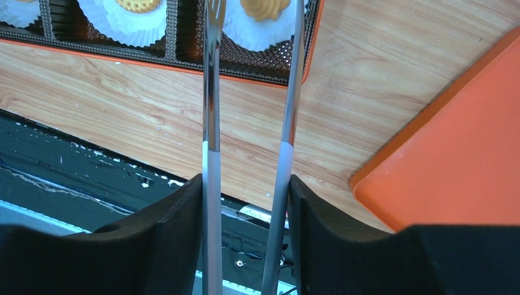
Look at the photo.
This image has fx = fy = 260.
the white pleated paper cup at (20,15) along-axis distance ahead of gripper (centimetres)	16.1
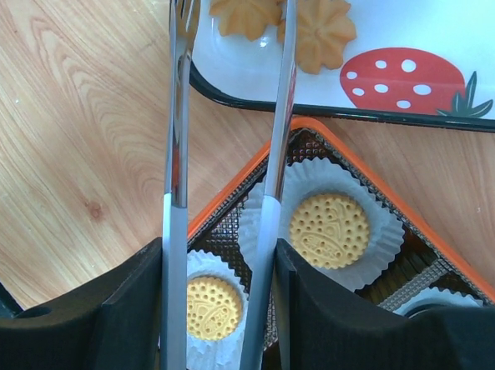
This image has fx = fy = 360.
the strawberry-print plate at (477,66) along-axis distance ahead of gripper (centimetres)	9.8
